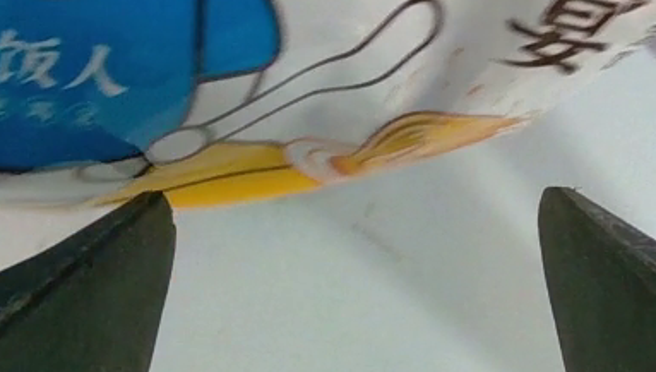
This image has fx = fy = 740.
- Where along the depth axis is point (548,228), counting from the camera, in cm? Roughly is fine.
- 14 centimeters
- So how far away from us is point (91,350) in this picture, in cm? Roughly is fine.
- 11 centimeters
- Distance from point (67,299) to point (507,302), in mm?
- 242 millimeters
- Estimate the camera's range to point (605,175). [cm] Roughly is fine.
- 38 centimeters
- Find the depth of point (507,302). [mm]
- 313 millimeters
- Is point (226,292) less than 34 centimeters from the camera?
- yes
